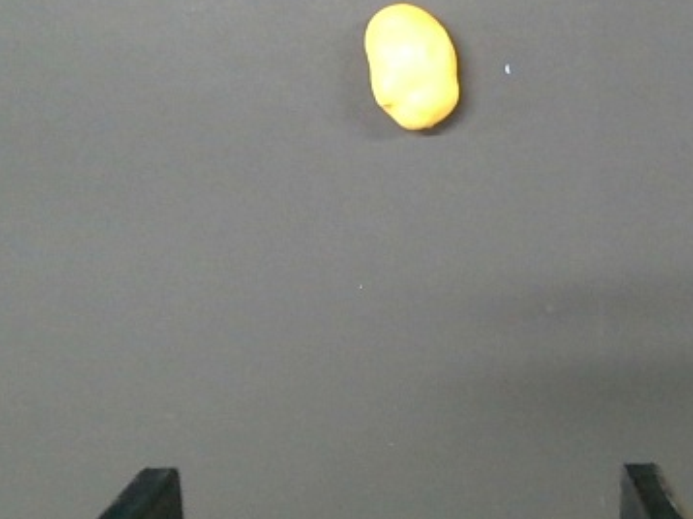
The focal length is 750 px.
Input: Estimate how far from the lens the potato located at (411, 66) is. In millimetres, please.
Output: 540
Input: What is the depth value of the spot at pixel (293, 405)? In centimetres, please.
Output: 66.8
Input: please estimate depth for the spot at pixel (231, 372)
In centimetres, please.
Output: 67.0
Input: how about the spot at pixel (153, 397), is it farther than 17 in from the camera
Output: yes
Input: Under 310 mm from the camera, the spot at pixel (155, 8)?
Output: no
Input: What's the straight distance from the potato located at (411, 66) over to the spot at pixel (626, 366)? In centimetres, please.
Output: 30.8
